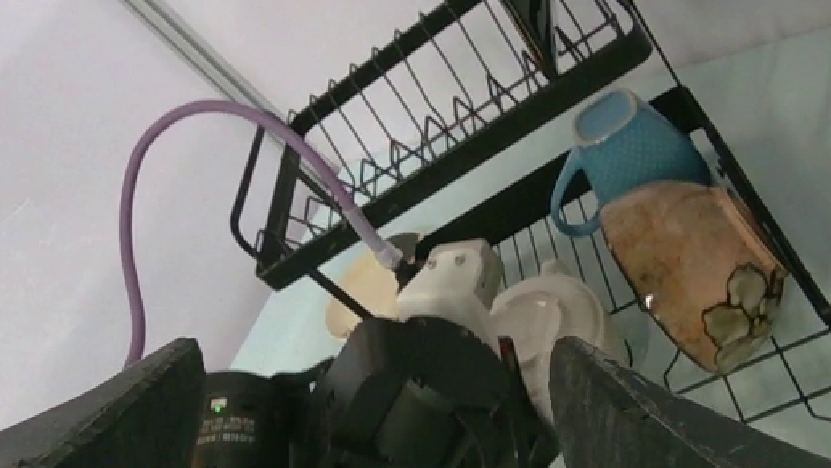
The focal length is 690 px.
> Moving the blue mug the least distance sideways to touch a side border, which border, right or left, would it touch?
Right
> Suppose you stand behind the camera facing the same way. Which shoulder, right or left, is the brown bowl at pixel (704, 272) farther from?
Left
